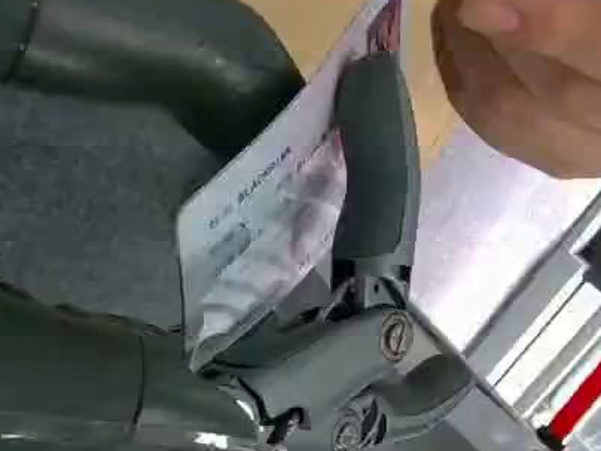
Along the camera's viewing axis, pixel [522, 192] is 261.6 centimeters out.
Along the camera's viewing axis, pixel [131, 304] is 163.9 centimeters out.
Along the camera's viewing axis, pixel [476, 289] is 297.6 centimeters out.
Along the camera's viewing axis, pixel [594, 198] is 312.9 centimeters out.
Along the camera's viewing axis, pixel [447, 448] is 111.4 centimeters out.
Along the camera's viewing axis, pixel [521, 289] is 336.2 centimeters out.
